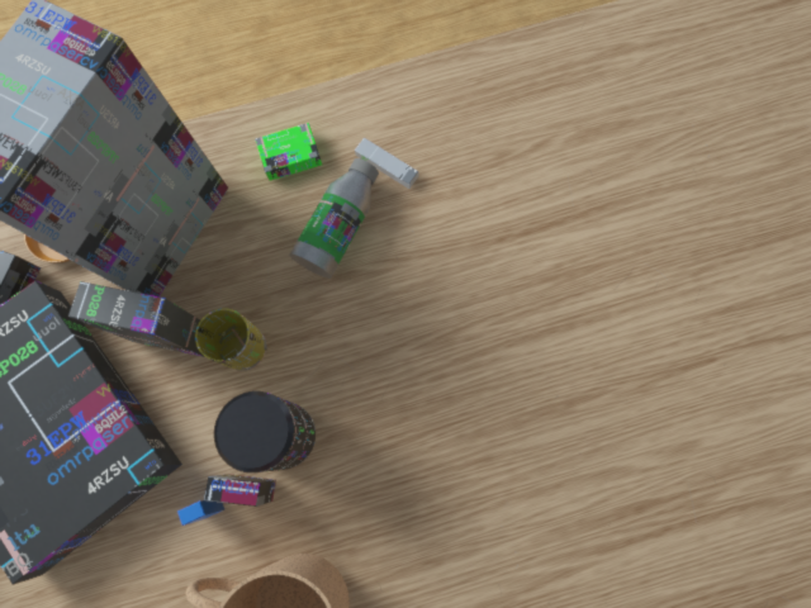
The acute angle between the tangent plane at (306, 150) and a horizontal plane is 0°.
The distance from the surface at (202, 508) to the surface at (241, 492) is 0.038 meters.
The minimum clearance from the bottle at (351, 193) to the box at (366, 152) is 0.011 meters.
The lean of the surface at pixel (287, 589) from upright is 90°.
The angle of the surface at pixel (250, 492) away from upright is 90°.
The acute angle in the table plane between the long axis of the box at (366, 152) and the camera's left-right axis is 34°.
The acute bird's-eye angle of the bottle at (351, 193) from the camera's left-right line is 63°.
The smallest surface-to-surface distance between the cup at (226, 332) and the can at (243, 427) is 0.041 meters.
